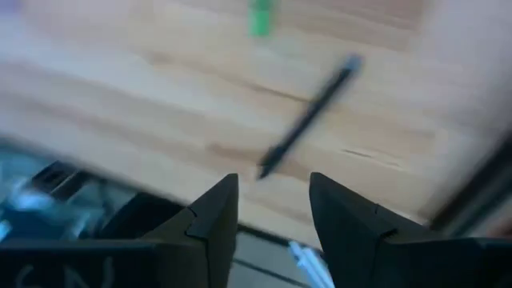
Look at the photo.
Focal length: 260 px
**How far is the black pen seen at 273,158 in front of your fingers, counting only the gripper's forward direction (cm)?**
about 13.0 cm

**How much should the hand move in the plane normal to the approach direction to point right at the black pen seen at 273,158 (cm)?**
right by 0.7 cm and down by 4.5 cm

